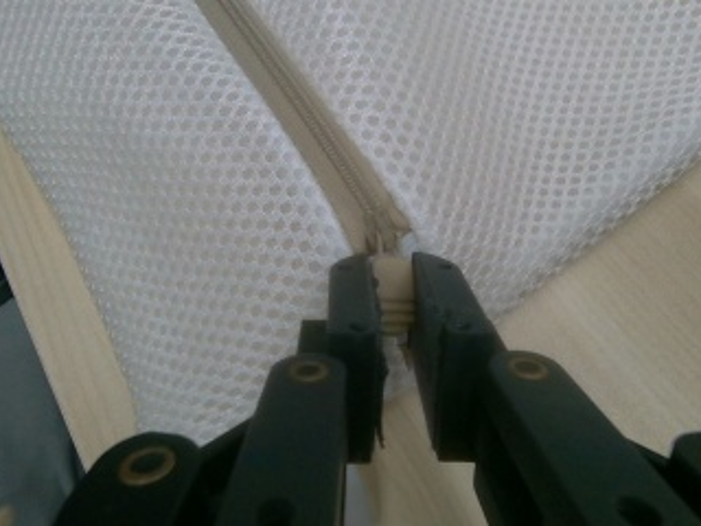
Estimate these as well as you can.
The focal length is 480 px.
the spot at pixel (511, 196) z-depth: 12 centimetres
estimated 3D distance, the spot at pixel (618, 371) to the spot at pixel (136, 397): 12 centimetres
further back: the spot at pixel (366, 207) or the spot at pixel (631, 301): The spot at pixel (631, 301)
